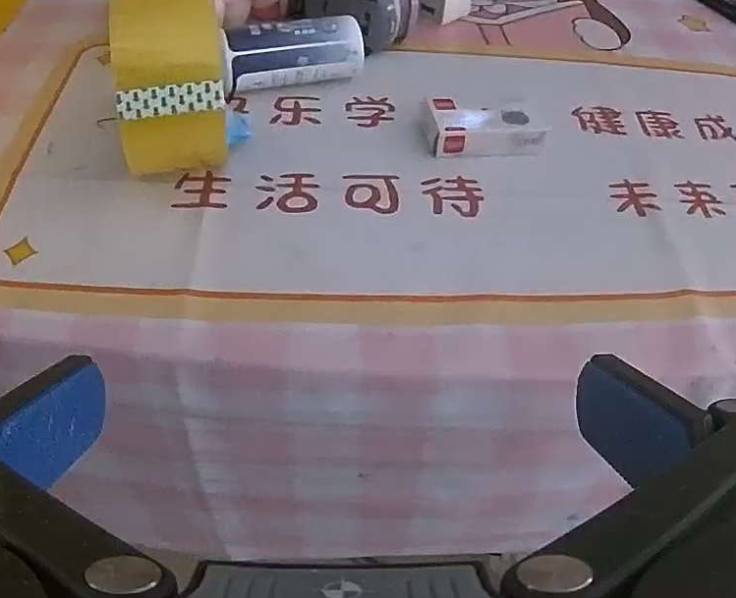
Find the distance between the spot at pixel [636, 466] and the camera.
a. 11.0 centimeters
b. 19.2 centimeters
a.
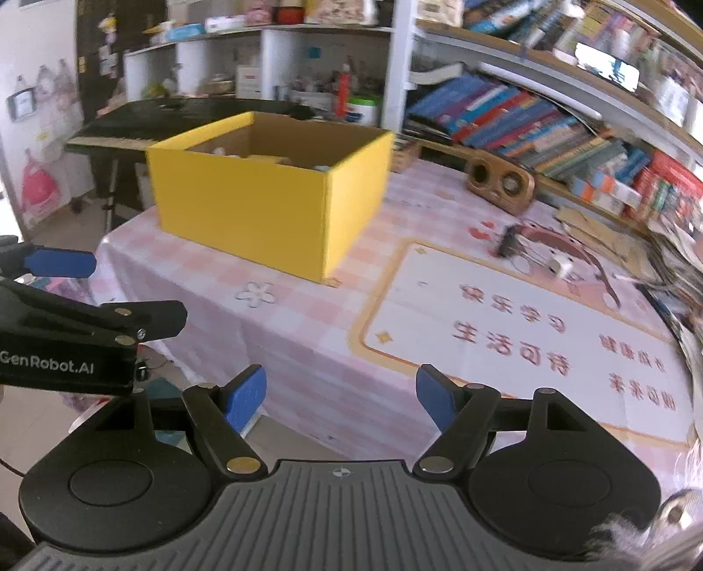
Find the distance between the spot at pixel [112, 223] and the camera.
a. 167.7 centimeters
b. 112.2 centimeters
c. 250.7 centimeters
b.
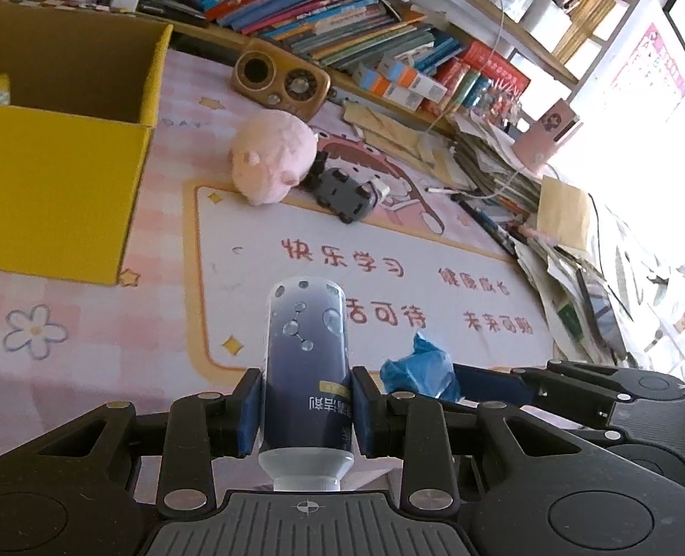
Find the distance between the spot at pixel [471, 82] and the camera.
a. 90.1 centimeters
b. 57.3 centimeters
a.
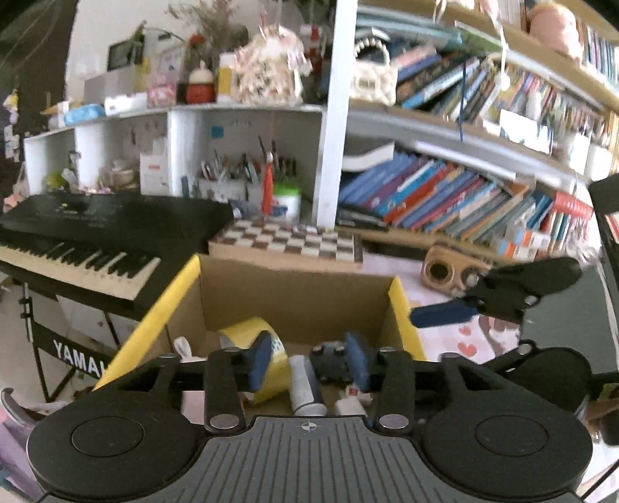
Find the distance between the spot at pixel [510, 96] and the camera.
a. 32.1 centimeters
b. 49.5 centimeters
b.
